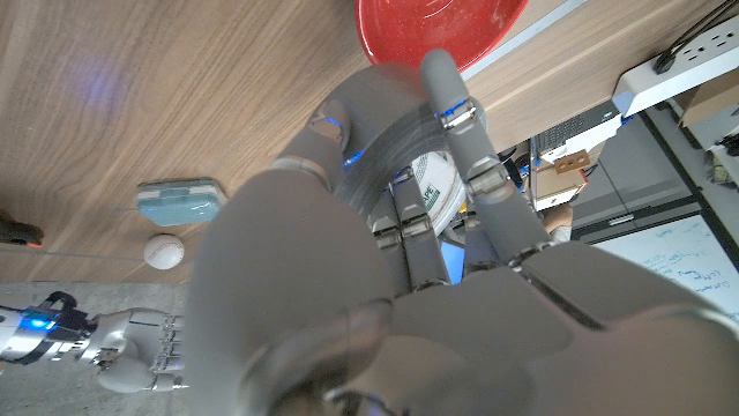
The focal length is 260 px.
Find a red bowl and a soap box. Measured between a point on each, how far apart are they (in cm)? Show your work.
Red bowl: at (439, 27), depth ≈ 27.8 cm
Soap box: at (183, 199), depth ≈ 42.1 cm
Gap across the image ≈ 41.6 cm
Depth gap = 42.1 - 27.8 = 14.3 cm
Straight-line distance = sqrt(gap across the image^2 + depth gap^2) = sqrt(41.6^2 + 14.3^2) = 44.0 cm
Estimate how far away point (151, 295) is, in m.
0.87
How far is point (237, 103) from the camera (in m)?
0.33
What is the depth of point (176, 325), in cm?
45.3
